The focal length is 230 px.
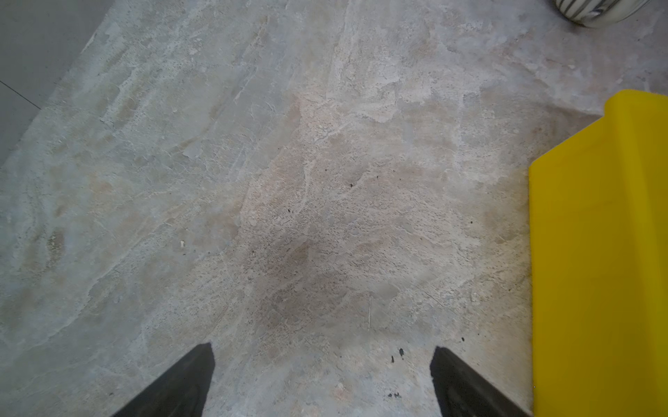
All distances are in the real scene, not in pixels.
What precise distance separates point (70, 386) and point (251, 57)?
0.278m

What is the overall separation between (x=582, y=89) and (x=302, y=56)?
0.300 metres

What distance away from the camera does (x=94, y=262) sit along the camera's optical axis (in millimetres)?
170

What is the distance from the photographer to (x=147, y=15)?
24.0 centimetres

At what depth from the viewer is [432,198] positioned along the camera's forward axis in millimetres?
203

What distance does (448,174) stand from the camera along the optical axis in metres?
0.210

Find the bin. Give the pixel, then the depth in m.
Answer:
[595,252], 0.146 m

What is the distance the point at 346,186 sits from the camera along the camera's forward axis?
20.0cm

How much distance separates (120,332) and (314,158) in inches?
7.22

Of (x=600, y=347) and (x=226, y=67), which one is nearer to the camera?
(x=600, y=347)

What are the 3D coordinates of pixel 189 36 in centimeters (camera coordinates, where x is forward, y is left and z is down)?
(23.6, 14.0, -16.8)

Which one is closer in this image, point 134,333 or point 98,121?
point 134,333

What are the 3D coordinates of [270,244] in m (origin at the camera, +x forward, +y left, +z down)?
(0.182, 0.045, 0.023)

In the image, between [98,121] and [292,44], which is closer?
[98,121]

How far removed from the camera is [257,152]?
204 millimetres

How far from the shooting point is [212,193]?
19.1 cm

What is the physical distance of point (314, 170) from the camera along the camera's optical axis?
0.665 feet

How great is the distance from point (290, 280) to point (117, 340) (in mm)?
121
